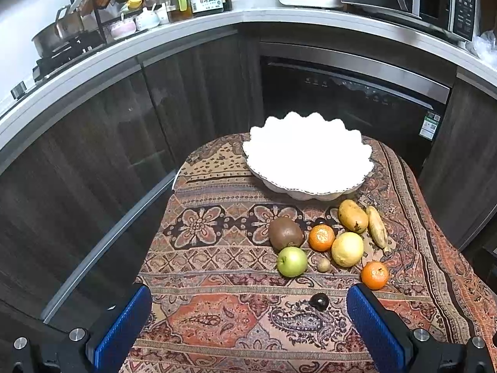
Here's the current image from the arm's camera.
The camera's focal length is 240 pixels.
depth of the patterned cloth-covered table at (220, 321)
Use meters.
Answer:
Somewhere near 0.335 meters.
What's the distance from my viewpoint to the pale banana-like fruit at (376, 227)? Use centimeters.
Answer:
38.9 centimeters.
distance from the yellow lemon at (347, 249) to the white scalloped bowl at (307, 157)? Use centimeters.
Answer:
roughly 27.7 centimeters
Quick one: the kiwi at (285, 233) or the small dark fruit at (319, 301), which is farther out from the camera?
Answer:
It's the kiwi.
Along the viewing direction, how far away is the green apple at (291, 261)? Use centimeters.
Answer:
Close to 34.9 centimeters.
